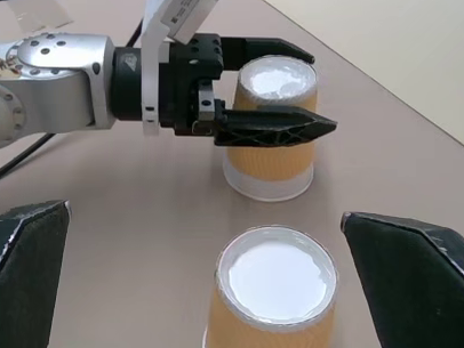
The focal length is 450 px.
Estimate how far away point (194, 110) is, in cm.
28.5
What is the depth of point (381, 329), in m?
0.089
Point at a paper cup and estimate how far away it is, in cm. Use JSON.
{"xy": [272, 306], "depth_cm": 19.3}
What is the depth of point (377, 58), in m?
0.458
